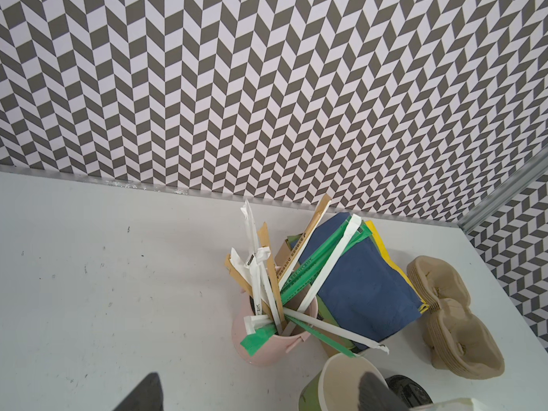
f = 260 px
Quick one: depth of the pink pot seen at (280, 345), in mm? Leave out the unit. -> 331
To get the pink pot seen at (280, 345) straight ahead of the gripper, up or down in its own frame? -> down
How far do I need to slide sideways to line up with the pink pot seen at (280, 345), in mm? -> right 38
